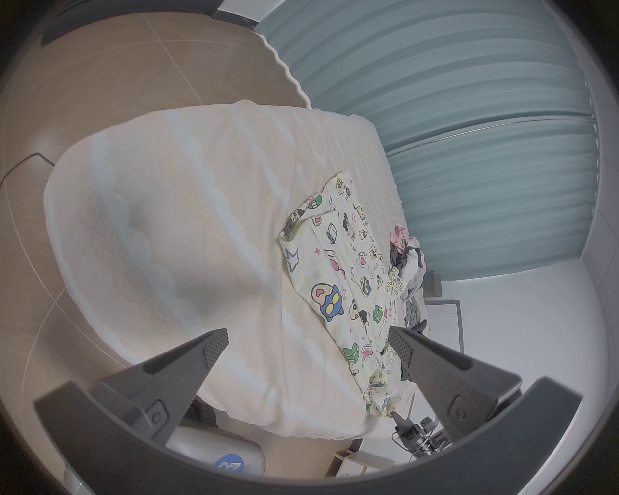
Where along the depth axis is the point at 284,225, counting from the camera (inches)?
7.8 inches from the camera.

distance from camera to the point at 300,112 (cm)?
About 29.7 centimetres from the camera.

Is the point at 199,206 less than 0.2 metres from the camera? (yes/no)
Yes.

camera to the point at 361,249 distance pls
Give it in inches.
It's about 15.4 inches away.

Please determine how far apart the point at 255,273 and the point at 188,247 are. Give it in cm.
6.4 centimetres

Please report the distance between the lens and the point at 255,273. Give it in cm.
Roughly 15.7 centimetres.

